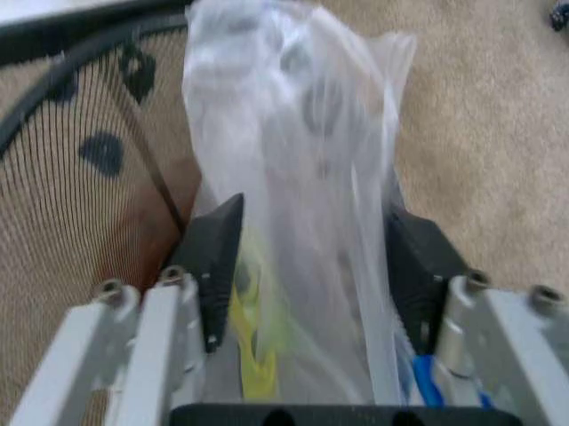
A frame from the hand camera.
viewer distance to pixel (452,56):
56.3 cm
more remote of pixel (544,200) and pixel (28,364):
pixel (544,200)
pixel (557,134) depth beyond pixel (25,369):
20.3 cm
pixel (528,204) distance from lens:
49.6 cm
